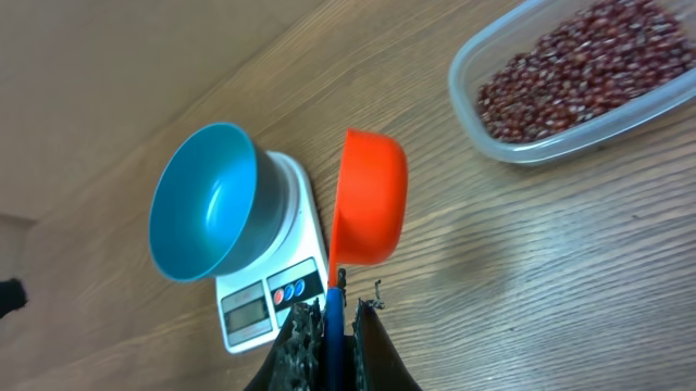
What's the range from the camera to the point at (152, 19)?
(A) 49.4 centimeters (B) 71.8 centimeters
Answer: (A)
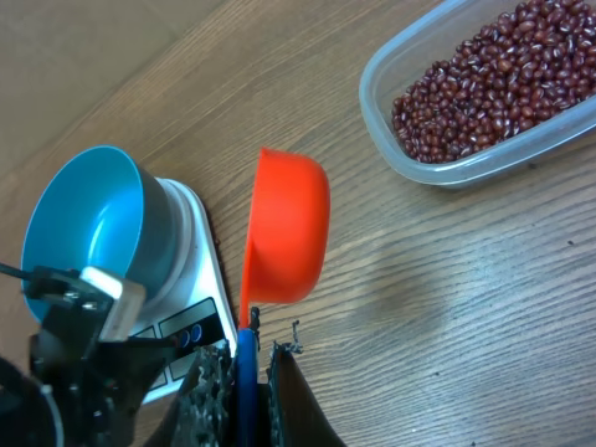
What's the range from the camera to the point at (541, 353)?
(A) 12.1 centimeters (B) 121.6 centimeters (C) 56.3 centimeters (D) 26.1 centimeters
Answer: (D)
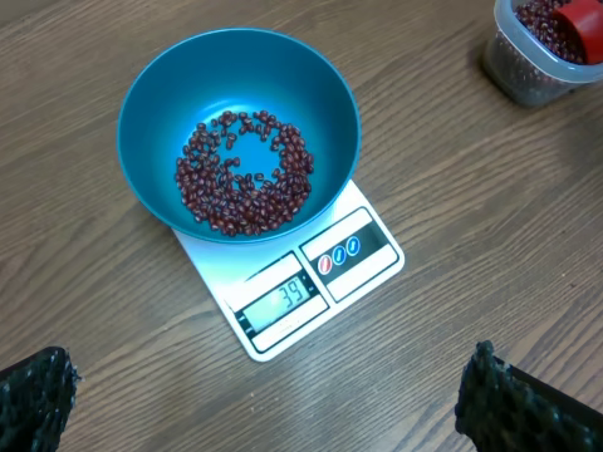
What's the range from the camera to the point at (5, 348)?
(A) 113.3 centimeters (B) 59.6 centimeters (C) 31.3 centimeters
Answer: (C)
